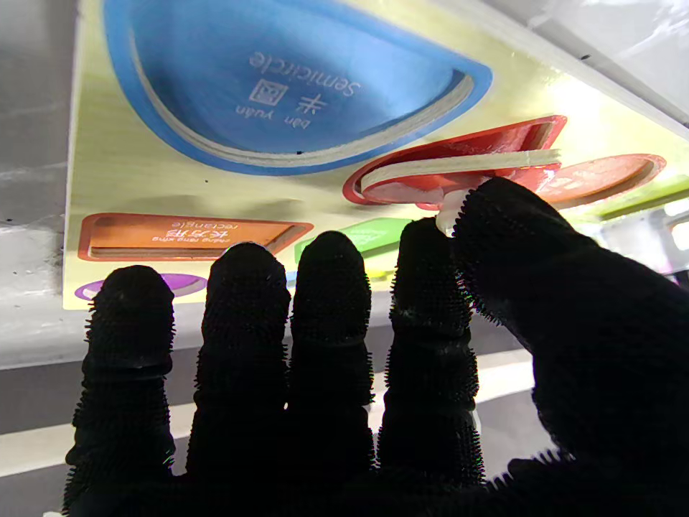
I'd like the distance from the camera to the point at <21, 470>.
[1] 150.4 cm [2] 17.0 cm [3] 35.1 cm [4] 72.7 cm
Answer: [3] 35.1 cm
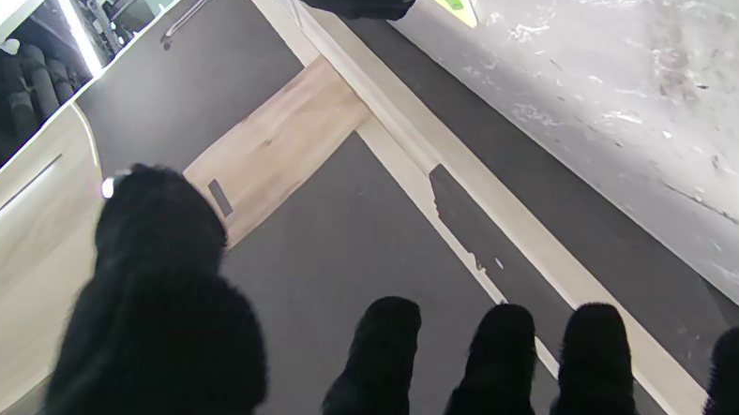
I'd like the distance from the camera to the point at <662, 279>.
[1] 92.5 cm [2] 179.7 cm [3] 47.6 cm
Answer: [3] 47.6 cm
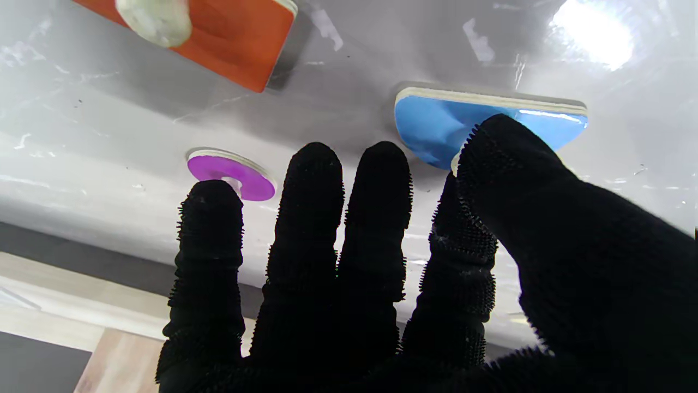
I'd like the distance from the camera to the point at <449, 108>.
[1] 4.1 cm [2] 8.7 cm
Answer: [2] 8.7 cm
